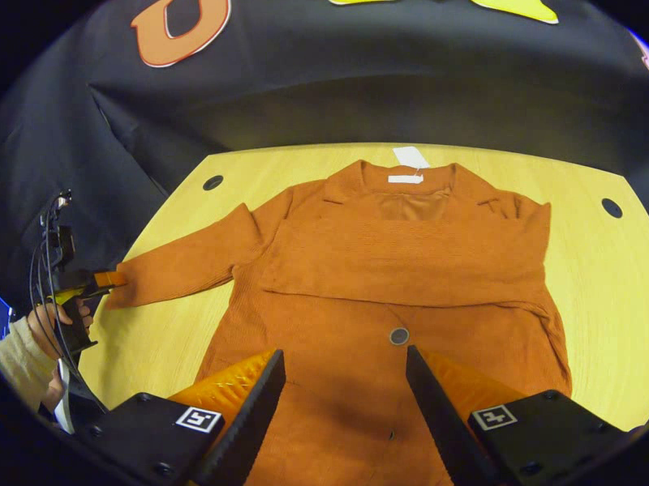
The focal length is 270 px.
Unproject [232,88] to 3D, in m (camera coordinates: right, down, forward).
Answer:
(-0.195, -0.354, 0.422)

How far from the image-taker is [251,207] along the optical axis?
0.482 metres

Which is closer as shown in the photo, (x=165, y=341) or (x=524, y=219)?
(x=524, y=219)

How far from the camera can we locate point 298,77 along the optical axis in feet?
1.254

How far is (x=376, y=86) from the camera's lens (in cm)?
37.2

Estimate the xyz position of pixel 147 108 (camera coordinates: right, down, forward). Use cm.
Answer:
(-48.2, -40.3, 48.4)

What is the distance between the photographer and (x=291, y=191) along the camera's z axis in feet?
1.513

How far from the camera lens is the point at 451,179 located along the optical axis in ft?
1.254

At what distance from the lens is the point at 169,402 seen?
68 mm

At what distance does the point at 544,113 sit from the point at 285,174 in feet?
1.781

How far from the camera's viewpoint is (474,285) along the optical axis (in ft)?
0.816

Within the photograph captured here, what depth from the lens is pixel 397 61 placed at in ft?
1.018

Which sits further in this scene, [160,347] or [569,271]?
[160,347]

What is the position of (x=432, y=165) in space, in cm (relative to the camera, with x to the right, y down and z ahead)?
(19.9, -16.5, 43.8)

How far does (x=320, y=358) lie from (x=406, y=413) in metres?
0.117

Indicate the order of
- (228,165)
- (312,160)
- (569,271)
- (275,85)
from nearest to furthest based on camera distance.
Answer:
(569,271)
(275,85)
(312,160)
(228,165)

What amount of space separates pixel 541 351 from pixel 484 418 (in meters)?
0.239

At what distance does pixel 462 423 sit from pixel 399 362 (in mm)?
187

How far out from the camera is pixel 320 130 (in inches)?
20.40

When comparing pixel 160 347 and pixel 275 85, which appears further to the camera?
pixel 275 85

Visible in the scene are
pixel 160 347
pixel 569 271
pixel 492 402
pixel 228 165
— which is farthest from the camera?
pixel 228 165

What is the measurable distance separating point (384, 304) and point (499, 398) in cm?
20.9

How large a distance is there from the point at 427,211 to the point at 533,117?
0.317 meters
